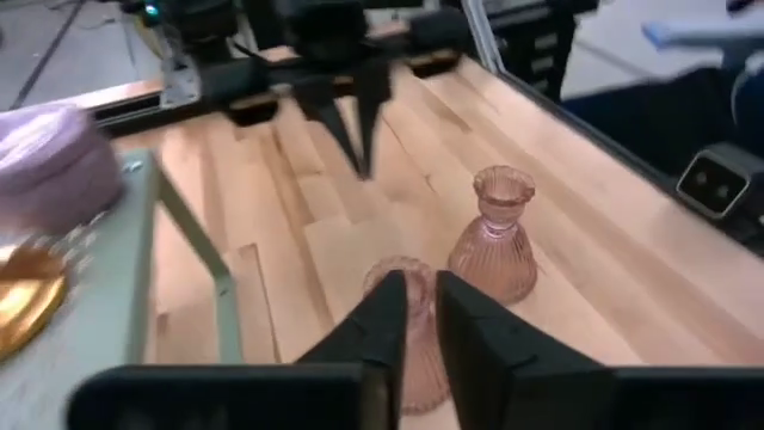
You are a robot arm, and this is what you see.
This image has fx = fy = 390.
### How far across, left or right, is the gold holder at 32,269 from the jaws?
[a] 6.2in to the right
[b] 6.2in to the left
b

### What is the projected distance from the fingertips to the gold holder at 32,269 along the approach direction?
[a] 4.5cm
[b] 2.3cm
a

